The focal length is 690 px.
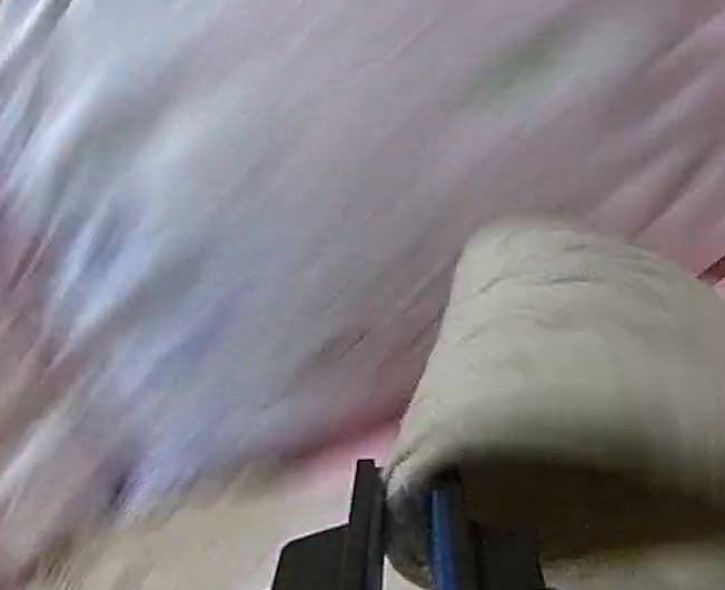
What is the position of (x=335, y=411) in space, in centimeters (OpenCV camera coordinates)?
(-1.4, 5.7, 33.3)

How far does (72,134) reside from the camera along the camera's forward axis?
0.30 meters

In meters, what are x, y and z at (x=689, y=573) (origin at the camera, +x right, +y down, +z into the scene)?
(0.065, 0.056, 0.117)

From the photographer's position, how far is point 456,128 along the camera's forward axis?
25.5cm

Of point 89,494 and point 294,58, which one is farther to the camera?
point 89,494

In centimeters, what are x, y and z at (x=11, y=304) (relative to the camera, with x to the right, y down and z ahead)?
(-21.4, 0.4, 37.6)

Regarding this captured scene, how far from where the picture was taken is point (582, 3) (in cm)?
23.2

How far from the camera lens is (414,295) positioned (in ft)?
0.95

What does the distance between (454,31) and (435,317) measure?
0.399 feet

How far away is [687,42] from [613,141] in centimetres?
5.4

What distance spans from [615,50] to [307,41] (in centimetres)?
11.9

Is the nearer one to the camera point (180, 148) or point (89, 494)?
point (180, 148)

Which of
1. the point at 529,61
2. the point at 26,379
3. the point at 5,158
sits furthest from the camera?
the point at 26,379

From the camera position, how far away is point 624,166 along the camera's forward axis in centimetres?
25.3

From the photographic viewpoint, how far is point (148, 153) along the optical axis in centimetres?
29.4

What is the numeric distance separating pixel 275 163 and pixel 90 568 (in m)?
0.29

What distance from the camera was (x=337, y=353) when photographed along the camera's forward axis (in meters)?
0.31

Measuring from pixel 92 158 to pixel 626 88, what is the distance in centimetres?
24.0

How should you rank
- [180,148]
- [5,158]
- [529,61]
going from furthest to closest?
[5,158]
[180,148]
[529,61]

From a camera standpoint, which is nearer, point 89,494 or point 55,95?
point 55,95

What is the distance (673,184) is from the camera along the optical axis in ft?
0.84

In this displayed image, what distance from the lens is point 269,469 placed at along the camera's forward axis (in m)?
0.36

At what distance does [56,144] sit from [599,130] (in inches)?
10.01
